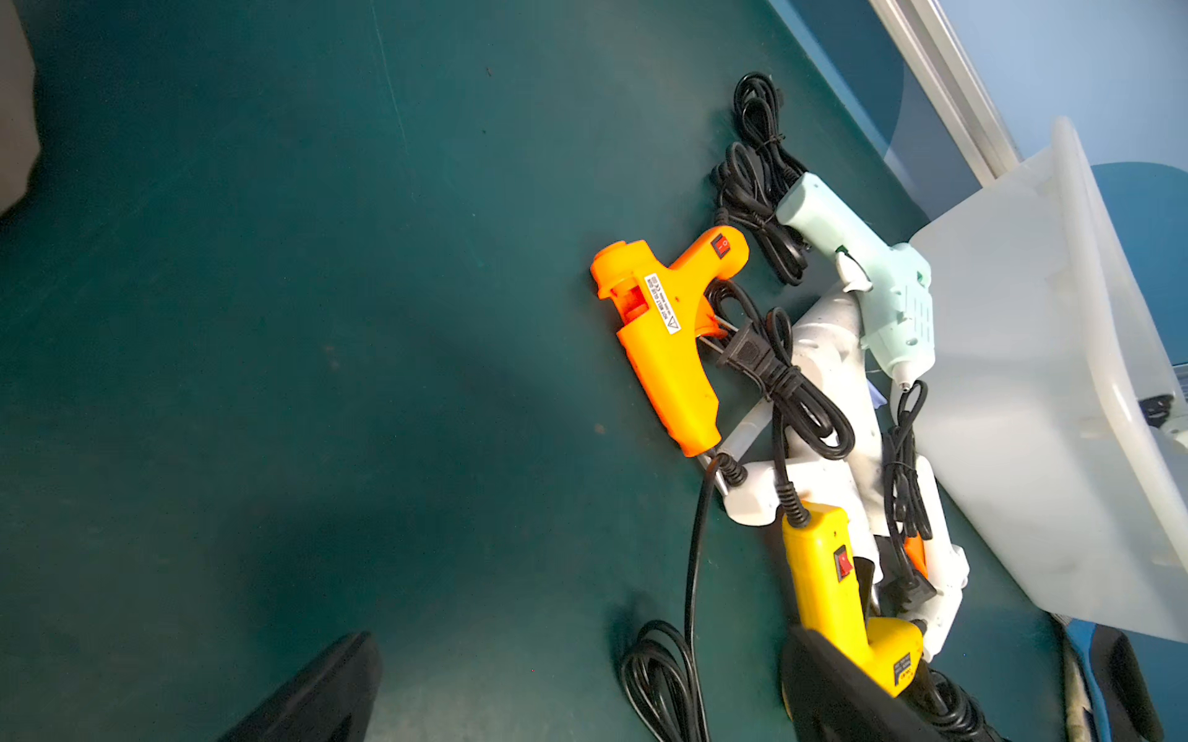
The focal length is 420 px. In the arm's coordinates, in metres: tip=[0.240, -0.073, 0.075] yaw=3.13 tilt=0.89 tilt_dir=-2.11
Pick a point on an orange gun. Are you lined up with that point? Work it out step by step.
Orange gun: at (658, 295)
Where the gripper would land, going straight down: (495, 588)
Error right in the picture ≈ 0.059 m
Error up in the picture ≈ 0.110 m
Picture right, in the arm's axes = (cos(yaw), sin(yaw)) = (cos(3.13), sin(3.13)) = (-1.000, 0.012)
Picture up, in the arm's axes = (-sin(yaw), cos(yaw)) = (-0.012, -1.000)
Move = error right × picture right + error up × picture up = 0.059 × (-1.000, 0.012) + 0.110 × (-0.012, -1.000) = (-0.060, -0.109) m
New position = tip + move = (0.240, -0.073) + (-0.060, -0.109) = (0.180, -0.182) m
Length of the move = √((-0.060)² + (-0.109)²) = 0.124 m
Lined up (within 0.02 m)? 0.124 ≥ 0.02, so no
